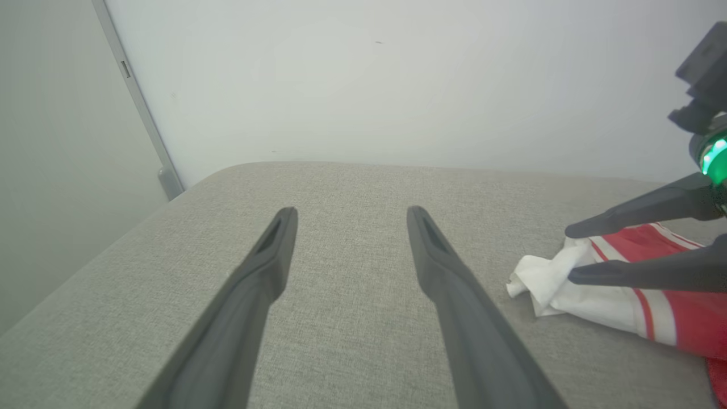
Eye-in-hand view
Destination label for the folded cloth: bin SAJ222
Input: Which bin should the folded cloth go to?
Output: Bin SAJ222
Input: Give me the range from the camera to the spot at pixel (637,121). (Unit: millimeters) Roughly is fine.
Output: roughly 476 millimetres
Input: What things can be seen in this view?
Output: A grey surface, pale walls, a red and white cloth, dark gripper fingers and a green light.
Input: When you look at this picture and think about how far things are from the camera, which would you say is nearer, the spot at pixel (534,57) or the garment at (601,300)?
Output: the garment at (601,300)
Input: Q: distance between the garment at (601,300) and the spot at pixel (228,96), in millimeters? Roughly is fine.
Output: roughly 732 millimetres
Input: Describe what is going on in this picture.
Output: A second dark gripper reaches in from the right over a red and white cloth on a grey surface, while the camera's own gripper fingers are open and empty.
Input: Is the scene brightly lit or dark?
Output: Brightly lit
